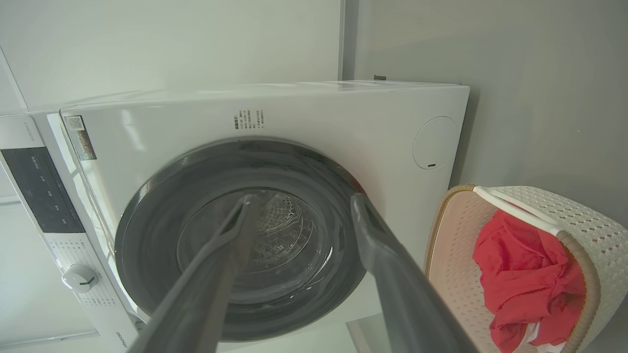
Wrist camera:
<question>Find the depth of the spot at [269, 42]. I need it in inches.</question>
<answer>Around 34.5in.</answer>
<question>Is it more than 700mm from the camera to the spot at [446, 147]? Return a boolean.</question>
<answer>false</answer>
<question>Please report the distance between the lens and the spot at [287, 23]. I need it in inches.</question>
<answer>The depth is 34.0in.</answer>
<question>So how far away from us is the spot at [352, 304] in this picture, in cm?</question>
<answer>64.1cm from the camera.</answer>
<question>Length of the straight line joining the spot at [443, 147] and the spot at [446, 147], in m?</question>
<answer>Just about 0.008m.</answer>
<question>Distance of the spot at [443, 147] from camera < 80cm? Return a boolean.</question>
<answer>true</answer>
